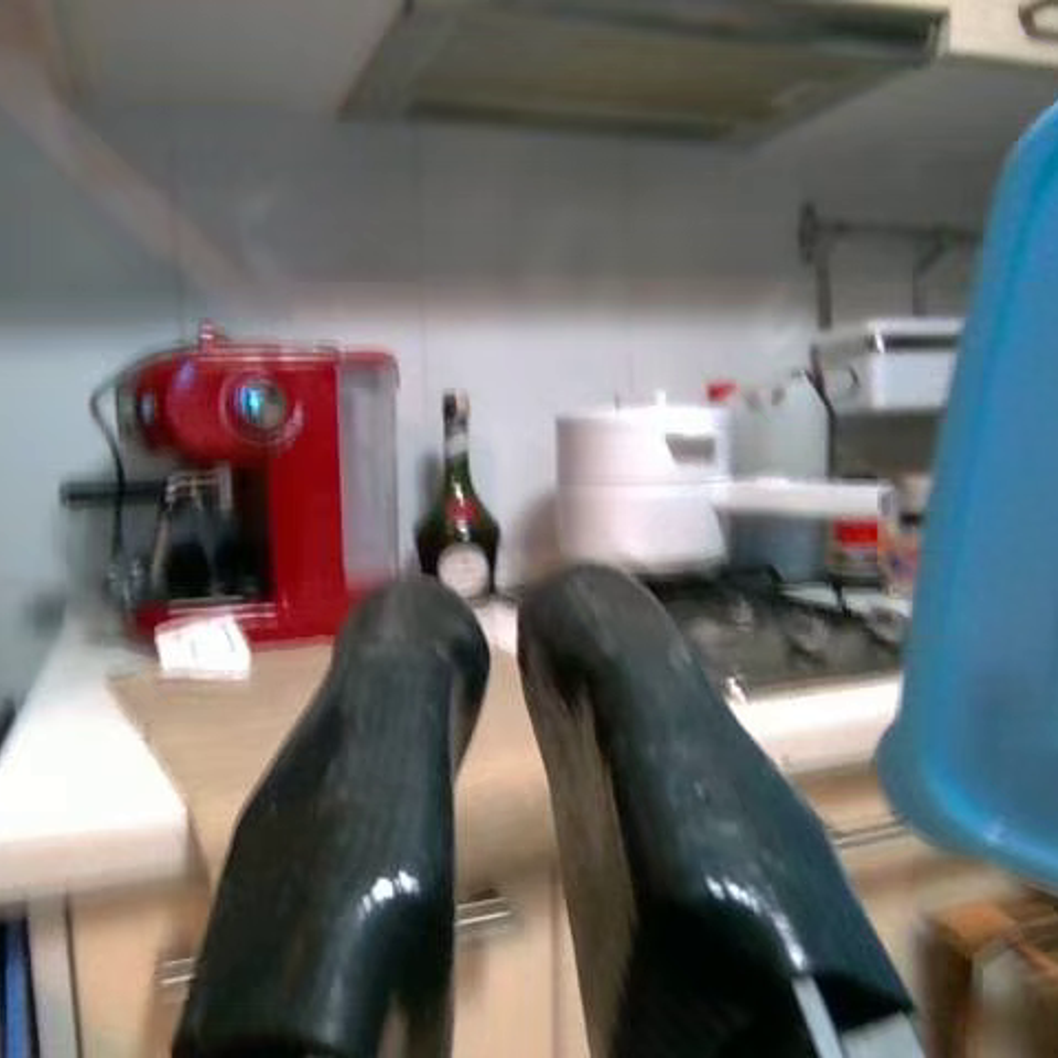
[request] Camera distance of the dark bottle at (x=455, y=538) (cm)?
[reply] 90.2 centimetres
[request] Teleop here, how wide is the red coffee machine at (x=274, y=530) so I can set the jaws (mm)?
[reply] 258 millimetres
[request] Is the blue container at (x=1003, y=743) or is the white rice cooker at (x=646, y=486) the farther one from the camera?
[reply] the white rice cooker
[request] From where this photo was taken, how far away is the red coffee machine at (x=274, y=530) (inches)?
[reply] 29.9 inches
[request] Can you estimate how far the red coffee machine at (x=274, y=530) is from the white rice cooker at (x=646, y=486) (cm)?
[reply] 34.5 centimetres
